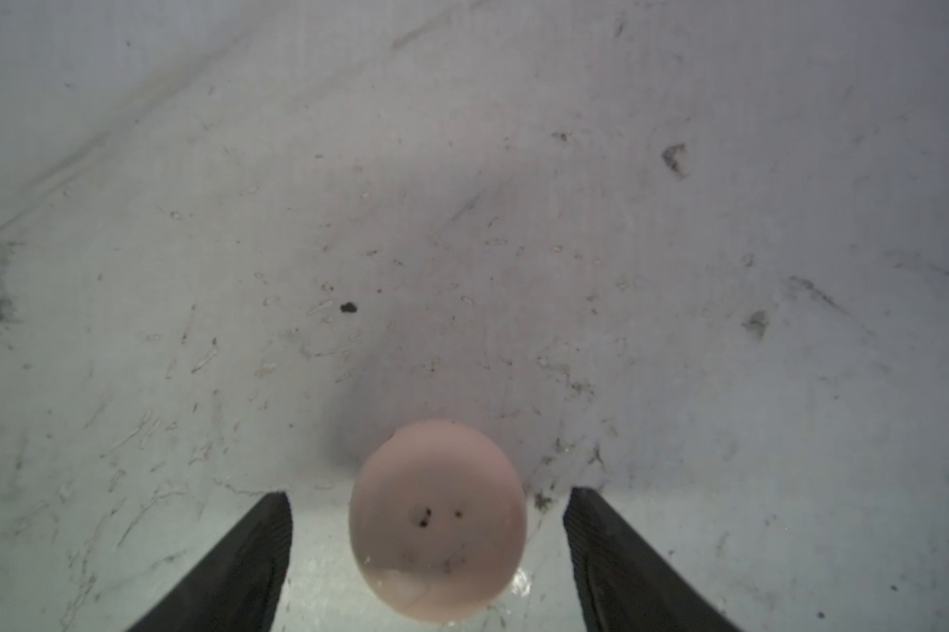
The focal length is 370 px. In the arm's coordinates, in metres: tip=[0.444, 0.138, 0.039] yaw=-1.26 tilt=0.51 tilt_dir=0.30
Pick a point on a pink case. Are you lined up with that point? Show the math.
Pink case: at (438, 521)
Where the gripper would land: (427, 511)
Gap right in the image ≈ 0.003 m
Gap up in the image ≈ 0.002 m
Image right, in the arm's axes = (cos(yaw), sin(yaw)) = (cos(-1.26), sin(-1.26)) = (0.306, -0.952)
Image up, in the arm's axes = (-sin(yaw), cos(yaw)) = (0.952, 0.306)
Move = gap right * image right + gap up * image up = 0.003 * (0.306, -0.952) + 0.002 * (0.952, 0.306) = (0.003, -0.002) m
Goal = tip + move = (0.444, 0.138) + (0.003, -0.002) = (0.447, 0.136) m
Length of the move = sqrt(0.003^2 + (-0.002)^2) = 0.004 m
Lined up (within 0.02 m)? 0.004 < 0.02, so yes
